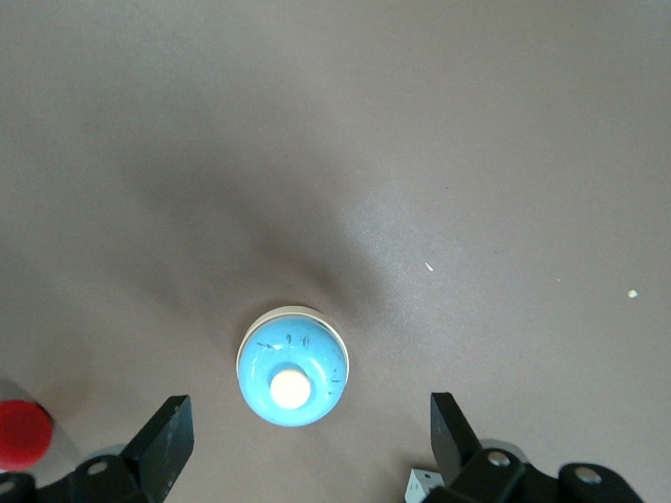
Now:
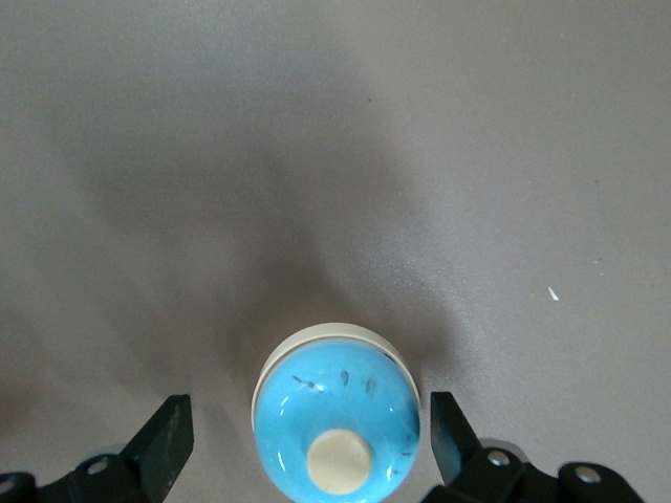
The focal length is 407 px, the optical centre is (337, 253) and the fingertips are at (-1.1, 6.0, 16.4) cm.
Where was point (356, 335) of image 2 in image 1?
[299, 312]
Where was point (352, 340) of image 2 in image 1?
[296, 315]
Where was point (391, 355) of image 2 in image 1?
[323, 322]
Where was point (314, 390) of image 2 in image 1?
[271, 349]
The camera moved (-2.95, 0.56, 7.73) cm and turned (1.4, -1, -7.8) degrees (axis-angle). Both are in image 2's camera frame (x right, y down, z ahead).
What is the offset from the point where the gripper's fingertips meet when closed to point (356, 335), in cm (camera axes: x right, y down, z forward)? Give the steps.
Match in image 1: (299, 312)
Lens distortion: small
With the camera's turn undone = (299, 312) rotated by (-1.4, 1, 7.8) degrees = (298, 317)
Disparity in x = 298 - 356 = -58 px
Pixels from centre = 298 - 337 = -39 px
Depth = (focal length * move right - pixels from centre * move ahead) / disparity = (407 * (-2.95) - (-39) * 7.73) / (-58) = (-1200.65 - (-301.47)) / (-58) = -899.18 / (-58) = 15.5 cm
Right of the camera = (x - centre x) * depth / focal length = (356 - 337) * 15.5 / 407 = 0.7 cm
Down from the camera = (y - centre y) * depth / focal length = (335 - 253) * 15.5 / 407 = 3.1 cm
Offset = (right, down, depth) - fingertips = (0.7, 3.1, 15.5) - (-1.1, 6.0, 16.4) = (1.8, -2.9, -0.9) cm
If I closed now, would that point be between the fingertips? no
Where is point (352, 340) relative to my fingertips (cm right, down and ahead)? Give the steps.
Match in image 1: (296, 315)
Lens distortion: small
With the camera's turn undone = (296, 315) rotated by (-1.4, 1, 7.8) degrees = (294, 319)
Disparity in x = 294 - 352 = -58 px
Pixels from centre = 294 - 337 = -43 px
Depth = (focal length * move right - pixels from centre * move ahead) / disparity = (407 * (-2.95) - (-43) * 7.73) / (-58) = (-1200.65 - (-332.39)) / (-58) = -868.26 / (-58) = 15.0 cm
Right of the camera = (x - centre x) * depth / focal length = (352 - 337) * 15.0 / 407 = 0.6 cm
Down from the camera = (y - centre y) * depth / focal length = (340 - 253) * 15.0 / 407 = 3.2 cm
Offset = (right, down, depth) - fingertips = (0.6, 3.2, 15.0) - (-1.1, 6.0, 16.4) = (1.7, -2.8, -1.4) cm
If I closed now, would that point be between the fingertips? no
